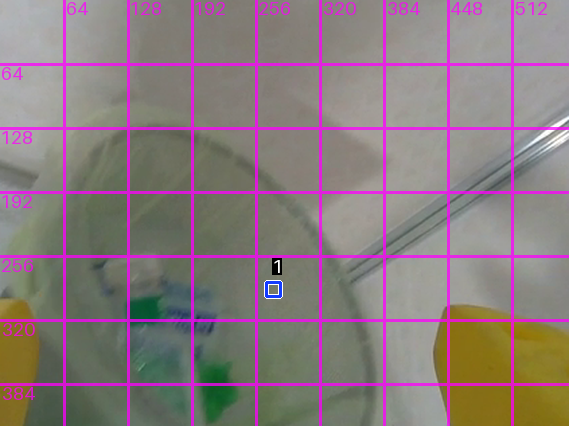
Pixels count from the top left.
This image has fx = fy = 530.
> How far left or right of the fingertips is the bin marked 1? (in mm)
33 mm to the right
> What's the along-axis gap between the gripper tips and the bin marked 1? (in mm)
294 mm
